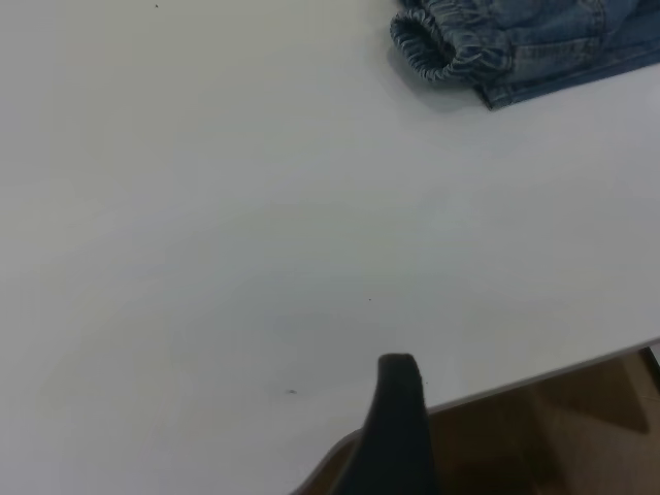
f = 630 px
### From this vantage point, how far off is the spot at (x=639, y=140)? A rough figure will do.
Close to 46 cm.

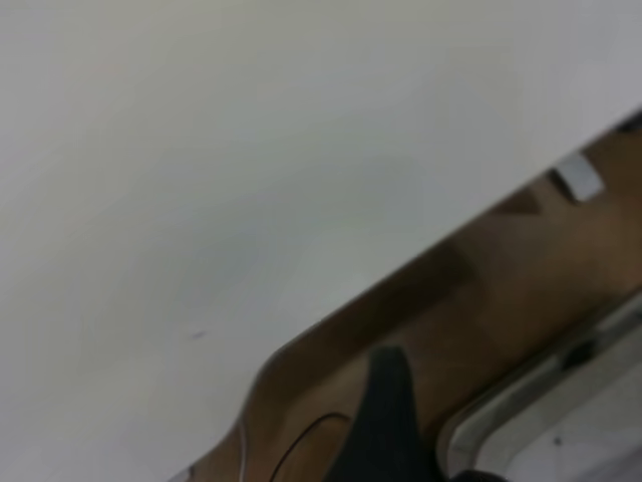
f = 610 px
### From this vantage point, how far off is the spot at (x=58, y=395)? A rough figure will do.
Close to 33 cm.

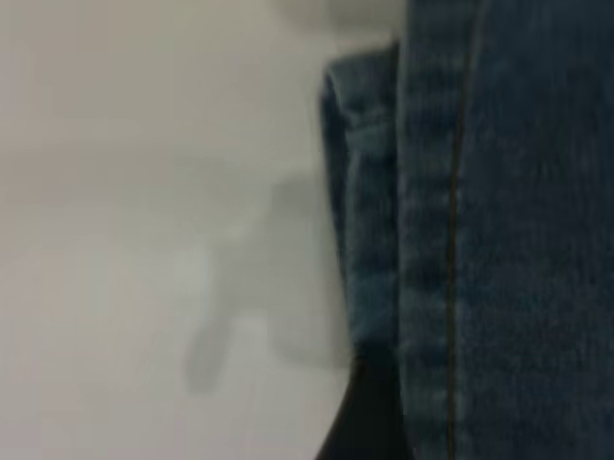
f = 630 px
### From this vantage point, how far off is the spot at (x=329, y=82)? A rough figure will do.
Close to 16 cm.

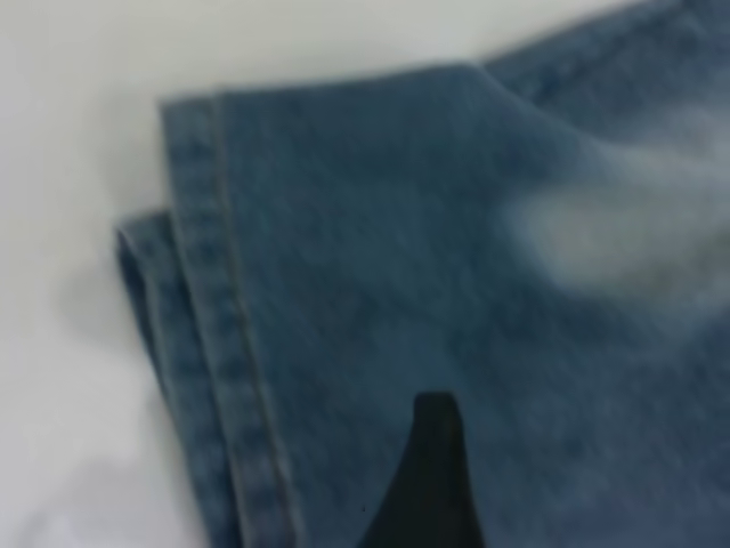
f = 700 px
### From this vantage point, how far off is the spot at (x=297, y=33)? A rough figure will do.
Close to 25 cm.

